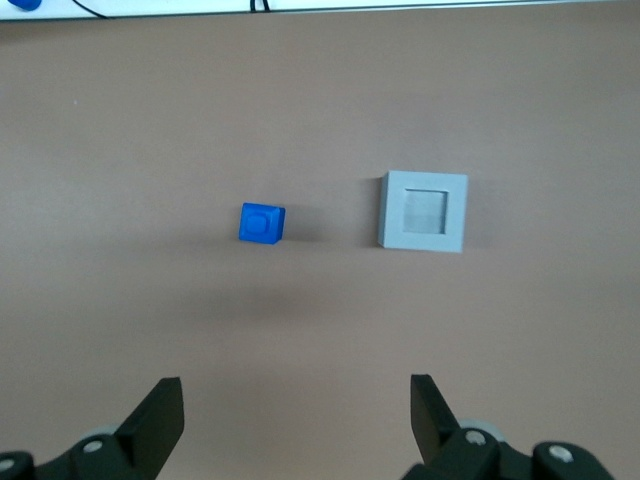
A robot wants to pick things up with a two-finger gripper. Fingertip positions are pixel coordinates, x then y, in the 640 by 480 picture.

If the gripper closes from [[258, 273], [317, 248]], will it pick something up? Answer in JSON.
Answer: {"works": false, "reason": "misses"}

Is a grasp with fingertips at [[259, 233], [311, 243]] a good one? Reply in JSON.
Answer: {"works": false, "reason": "finger_hits_object"}

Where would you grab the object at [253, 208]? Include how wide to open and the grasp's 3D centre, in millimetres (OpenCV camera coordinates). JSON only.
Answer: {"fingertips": [[236, 219], [289, 226]], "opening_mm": 67, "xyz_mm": [-77, -22, 485]}

